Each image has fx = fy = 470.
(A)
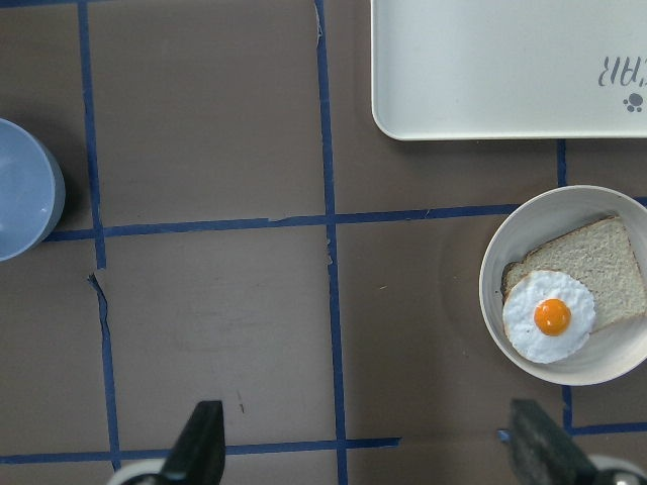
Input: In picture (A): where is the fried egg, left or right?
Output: right
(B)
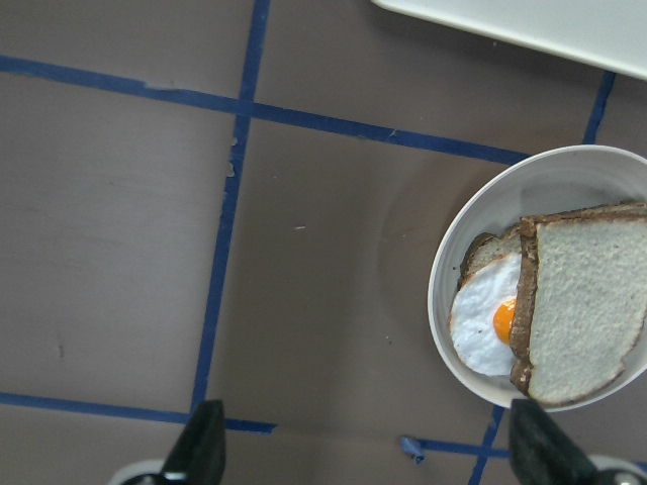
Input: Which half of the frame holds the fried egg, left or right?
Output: right
